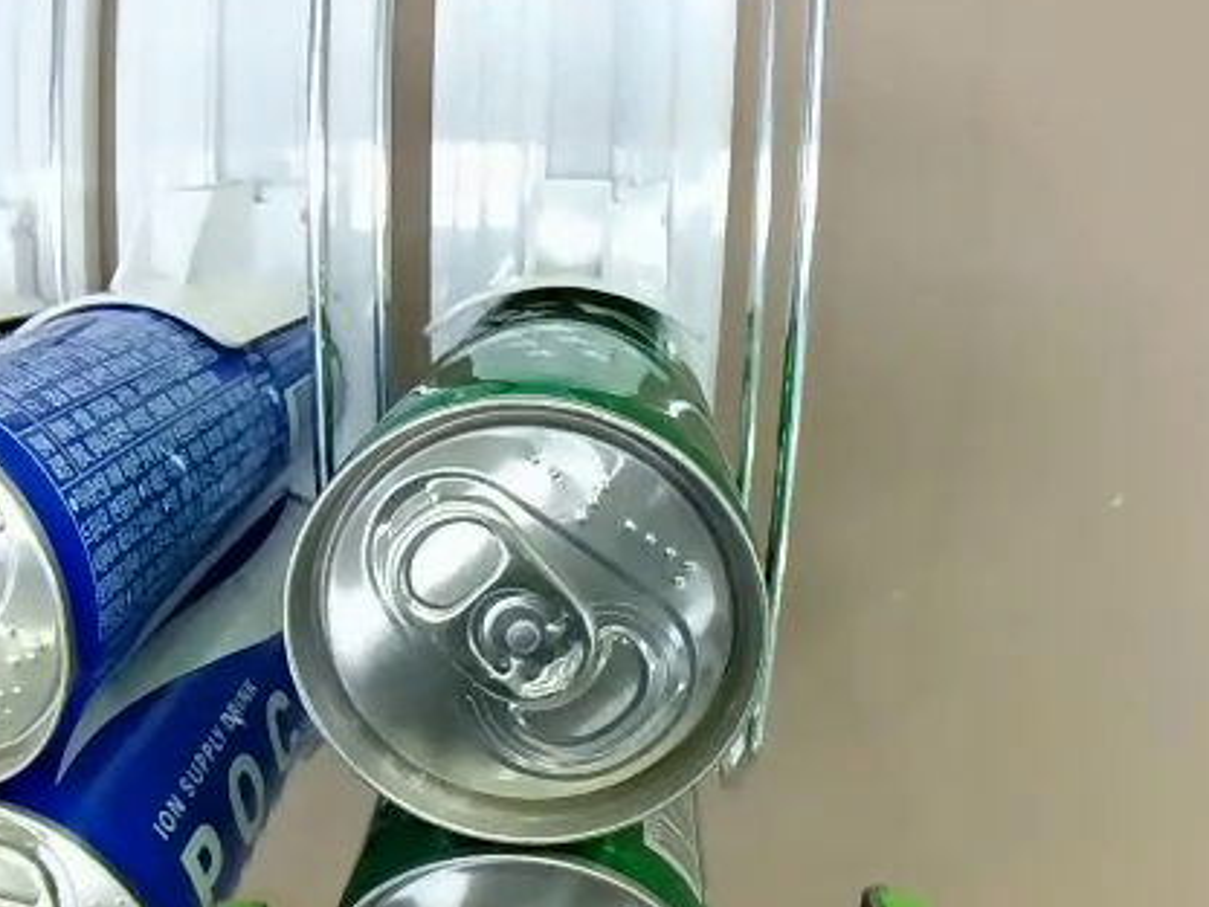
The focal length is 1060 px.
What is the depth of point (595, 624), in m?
0.108
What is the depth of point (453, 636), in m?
0.108
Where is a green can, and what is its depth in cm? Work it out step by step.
Location: (523, 612)
Endpoints: (290, 652), (737, 499)
Size in pixels = sqrt((737 - 290)^2 + (652 - 499)^2) = 472 px
Actual size: about 4.9 cm
Distance from the camera = focal length * actual size / size in pixels = 1060 * 4.9 / 472 = 11.0 cm
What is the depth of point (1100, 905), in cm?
29.9
